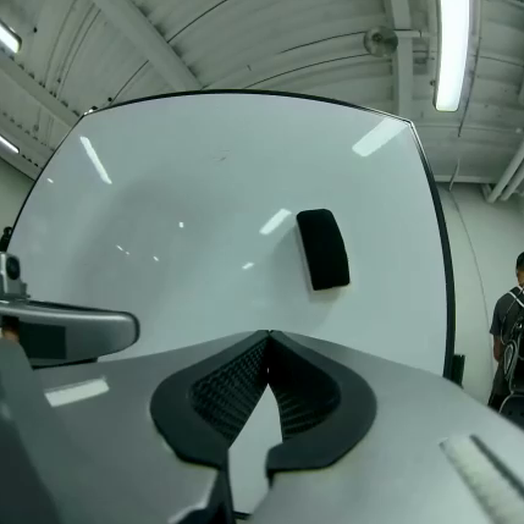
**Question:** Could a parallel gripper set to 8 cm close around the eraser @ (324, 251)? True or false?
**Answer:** true

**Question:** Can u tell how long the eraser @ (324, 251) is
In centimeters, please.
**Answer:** 11.2

